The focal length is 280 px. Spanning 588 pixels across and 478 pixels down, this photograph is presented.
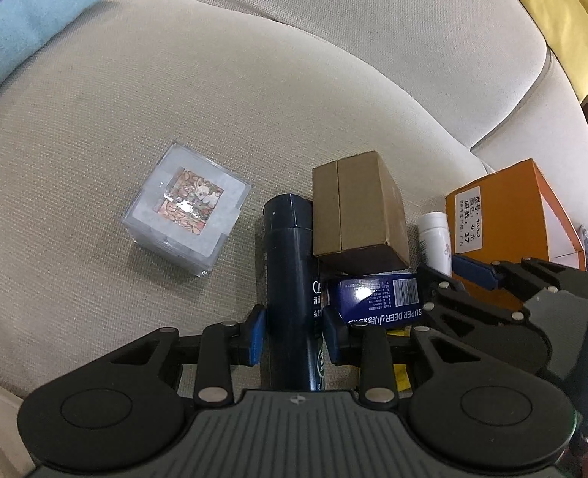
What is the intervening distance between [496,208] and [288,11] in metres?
0.305

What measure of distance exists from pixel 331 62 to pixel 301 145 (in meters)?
0.142

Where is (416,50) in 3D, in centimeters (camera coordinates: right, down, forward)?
(16.0, -24.7, 28.8)

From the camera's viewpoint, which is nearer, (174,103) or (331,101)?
(174,103)

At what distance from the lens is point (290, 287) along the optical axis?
0.132 metres

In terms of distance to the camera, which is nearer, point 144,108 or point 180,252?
point 180,252

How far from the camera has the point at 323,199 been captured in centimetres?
14.7

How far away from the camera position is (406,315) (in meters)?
0.179

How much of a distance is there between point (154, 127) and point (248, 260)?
0.107 m

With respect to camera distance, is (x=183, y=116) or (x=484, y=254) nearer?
(x=183, y=116)

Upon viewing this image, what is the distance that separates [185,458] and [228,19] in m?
0.328

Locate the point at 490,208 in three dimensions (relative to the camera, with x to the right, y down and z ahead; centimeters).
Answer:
(18.4, -3.0, 22.0)

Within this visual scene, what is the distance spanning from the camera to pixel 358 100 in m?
0.265

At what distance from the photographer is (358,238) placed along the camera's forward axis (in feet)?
0.424

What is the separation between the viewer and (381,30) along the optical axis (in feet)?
0.886

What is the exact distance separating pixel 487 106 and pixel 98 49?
51.1 cm

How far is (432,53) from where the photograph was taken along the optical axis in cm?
28.8

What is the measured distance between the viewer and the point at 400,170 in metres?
0.260

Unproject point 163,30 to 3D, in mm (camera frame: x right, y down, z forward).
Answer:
(-116, -188, 185)

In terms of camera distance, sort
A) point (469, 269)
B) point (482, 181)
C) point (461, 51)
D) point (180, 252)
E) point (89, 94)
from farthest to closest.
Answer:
1. point (461, 51)
2. point (482, 181)
3. point (469, 269)
4. point (89, 94)
5. point (180, 252)

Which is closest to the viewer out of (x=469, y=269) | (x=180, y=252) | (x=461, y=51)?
(x=180, y=252)

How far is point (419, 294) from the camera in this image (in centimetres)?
19.0

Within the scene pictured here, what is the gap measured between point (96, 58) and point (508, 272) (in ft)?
1.169
